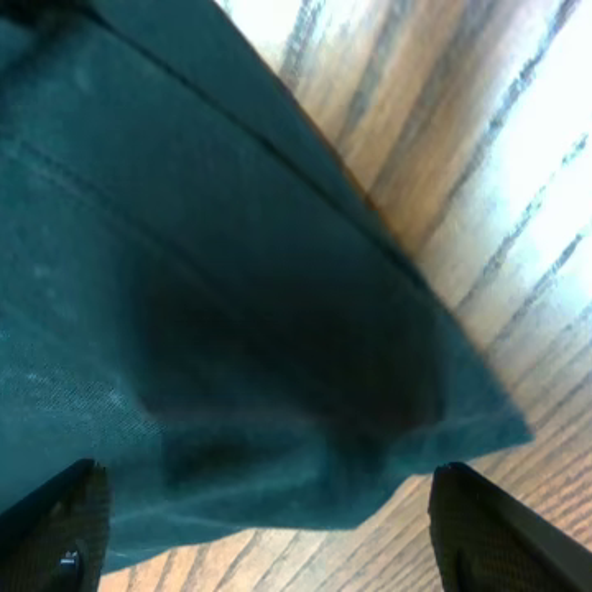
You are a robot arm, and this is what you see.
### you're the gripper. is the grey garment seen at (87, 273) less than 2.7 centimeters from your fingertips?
No

